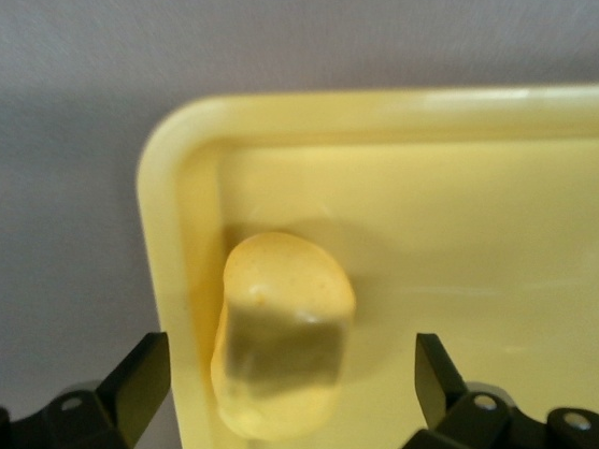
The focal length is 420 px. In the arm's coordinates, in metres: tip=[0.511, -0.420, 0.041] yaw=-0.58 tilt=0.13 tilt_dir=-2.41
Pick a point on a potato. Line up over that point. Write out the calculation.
Potato: pixel (283, 349)
Spot straight below the gripper: (296, 338)
Error right in the picture ≈ -0.006 m
Error up in the picture ≈ -0.006 m
Picture right, in the arm's axes = (cos(yaw), sin(yaw)) = (cos(-0.58), sin(-0.58)) = (0.836, -0.548)
Picture up, in the arm's axes = (-sin(yaw), cos(yaw)) = (0.548, 0.836)
Move = error right × picture right + error up × picture up = -0.006 × (0.836, -0.548) + (-0.006) × (0.548, 0.836) = (-0.008, -0.002) m
New position = tip + move = (0.511, -0.420) + (-0.008, -0.002) = (0.503, -0.422) m
Length of the move = √((-0.008)² + (-0.002)²) = 0.008 m
Lined up already (within 0.02 m)? 0.008 < 0.02, so yes
